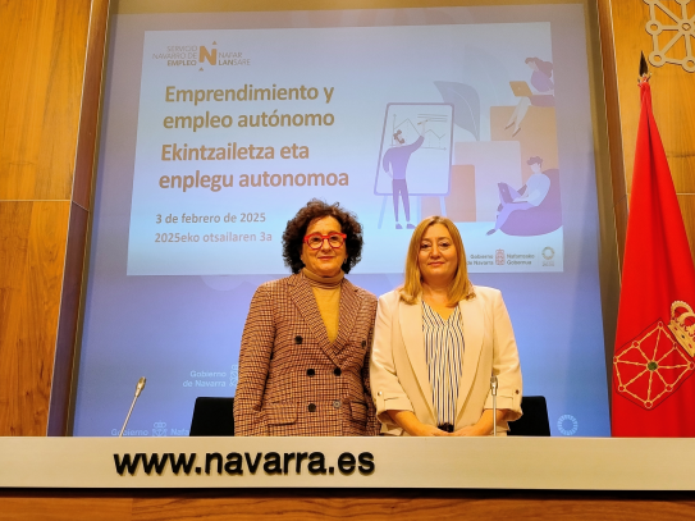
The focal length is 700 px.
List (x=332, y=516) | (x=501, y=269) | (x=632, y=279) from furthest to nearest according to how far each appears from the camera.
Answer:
(x=501, y=269), (x=632, y=279), (x=332, y=516)

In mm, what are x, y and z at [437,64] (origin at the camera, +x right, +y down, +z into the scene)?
(502, -1096, 3917)

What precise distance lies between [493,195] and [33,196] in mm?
2353

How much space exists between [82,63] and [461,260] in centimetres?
244

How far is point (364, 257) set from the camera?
370cm

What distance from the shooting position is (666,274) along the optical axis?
298 centimetres

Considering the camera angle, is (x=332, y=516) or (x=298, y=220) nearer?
(x=332, y=516)

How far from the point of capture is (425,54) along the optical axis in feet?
12.9

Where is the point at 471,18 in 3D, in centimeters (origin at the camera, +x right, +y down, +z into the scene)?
(71, -138, 398)

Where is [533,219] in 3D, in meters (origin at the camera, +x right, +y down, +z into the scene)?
(0.97, -0.21, 3.64)

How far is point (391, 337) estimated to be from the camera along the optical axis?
2450mm

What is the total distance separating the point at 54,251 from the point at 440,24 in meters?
2.41

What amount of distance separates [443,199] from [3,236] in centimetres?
224

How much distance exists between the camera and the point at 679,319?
2874 mm

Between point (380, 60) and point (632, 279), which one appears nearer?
point (632, 279)

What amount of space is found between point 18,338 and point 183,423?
88 centimetres

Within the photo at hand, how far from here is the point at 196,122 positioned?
3.93 m

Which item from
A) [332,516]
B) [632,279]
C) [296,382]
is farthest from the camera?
[632,279]

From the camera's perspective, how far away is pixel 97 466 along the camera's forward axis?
1.17 meters

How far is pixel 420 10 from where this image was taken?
4027mm

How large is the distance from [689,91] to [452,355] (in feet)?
6.78

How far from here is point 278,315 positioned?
8.25ft
